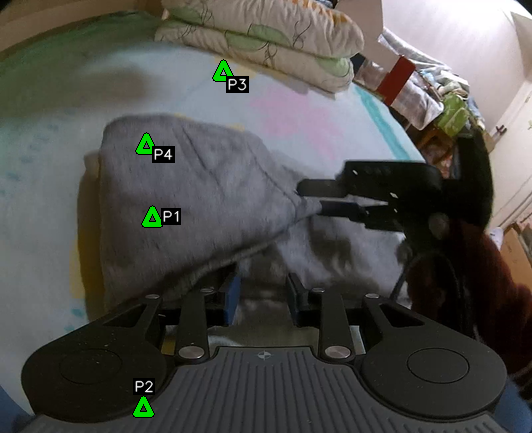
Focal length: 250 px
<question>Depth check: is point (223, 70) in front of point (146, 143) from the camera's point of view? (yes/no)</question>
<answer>no</answer>
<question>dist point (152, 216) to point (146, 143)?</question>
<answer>0.064m</answer>
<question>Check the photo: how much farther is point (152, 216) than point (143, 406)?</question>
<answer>0.099m</answer>
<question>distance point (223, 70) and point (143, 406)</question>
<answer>0.612m</answer>
